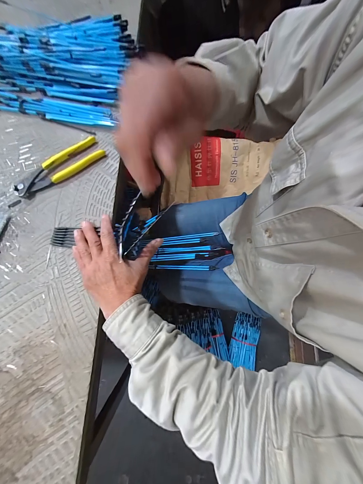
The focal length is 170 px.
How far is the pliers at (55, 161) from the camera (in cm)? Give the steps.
Edges: (17, 195), (102, 150)
Real size parallel to the image plane ≈ 17.8 cm
Size in pixels = sqrt((102 - 17)^2 + (195 - 150)^2) = 96 px
Distance from the camera = focal length * real size / size in pixels = 170 * 17.8 / 96 = 31.5 cm
